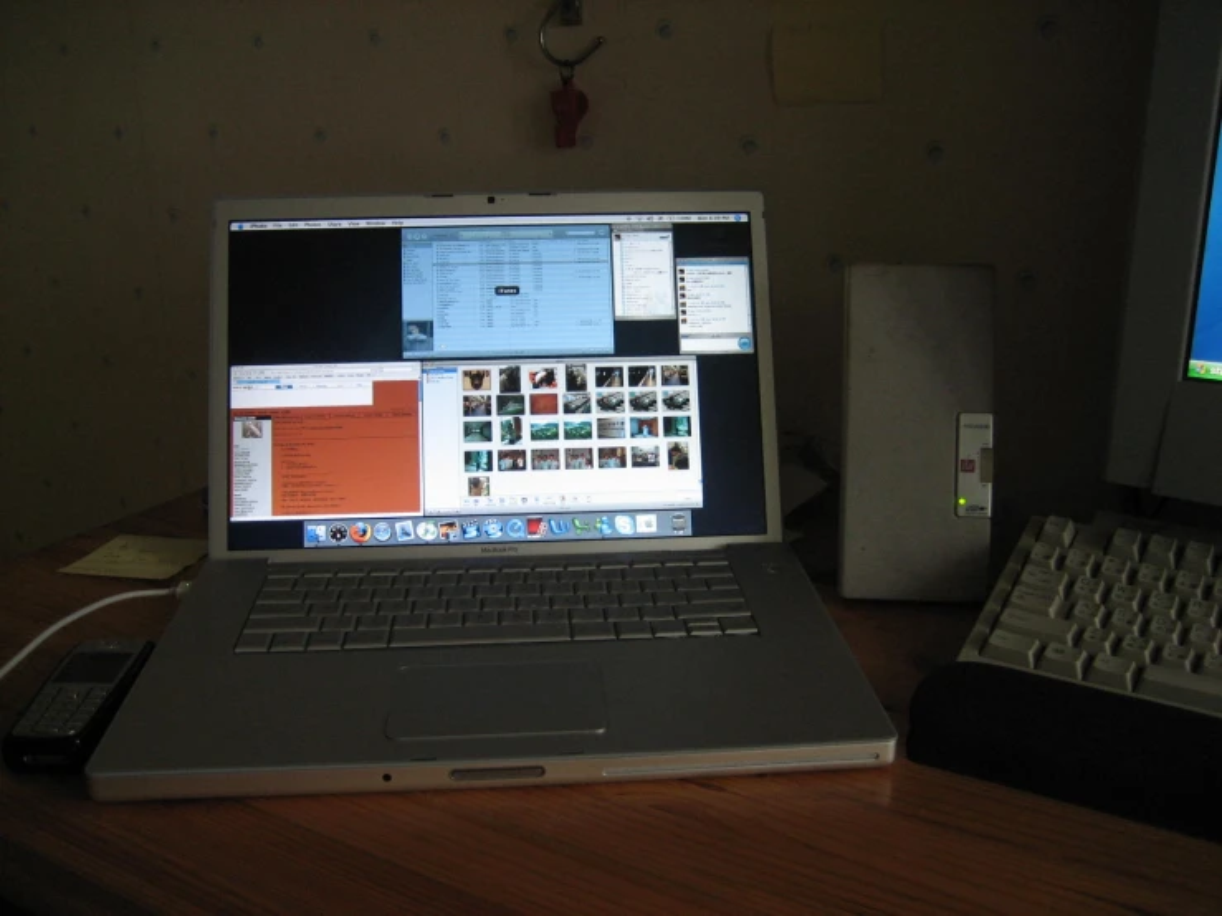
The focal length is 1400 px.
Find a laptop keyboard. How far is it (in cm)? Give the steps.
Position in the image: (493, 605)
Opposite edges: (250, 615), (741, 596)
Apparent size = √((741 − 250)² + (615 − 596)²) = 491 px
True size ≈ 27.1 cm
Distance = focal length × true size ÷ apparent size = 1400 × 27.1 ÷ 491 = 77.3 cm
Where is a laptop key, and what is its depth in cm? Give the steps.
Position in the image: (480, 635)
Opposite edges: (391, 639), (568, 632)
Apparent size = √((568 − 391)² + (639 − 632)²) = 177 px
True size ≈ 9.4 cm
Distance = focal length × true size ÷ apparent size = 1400 × 9.4 ÷ 177 = 74.4 cm
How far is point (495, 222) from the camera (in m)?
0.853
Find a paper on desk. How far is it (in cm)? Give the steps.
Position in the image: (141, 558)
Opposite edges: (60, 571), (207, 549)
Apparent size = √((207 − 60)² + (571 − 549)²) = 149 px
True size ≈ 9.6 cm
Distance = focal length × true size ÷ apparent size = 1400 × 9.6 ÷ 149 = 90.2 cm
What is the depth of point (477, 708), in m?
0.682
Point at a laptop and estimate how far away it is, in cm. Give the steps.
Position in the image: (490, 510)
Opposite edges: (179, 609), (774, 437)
Apparent size = √((774 − 179)² + (609 − 437)²) = 619 px
True size ≈ 37.1 cm
Distance = focal length × true size ÷ apparent size = 1400 × 37.1 ÷ 619 = 83.9 cm
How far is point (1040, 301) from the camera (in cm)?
92.2
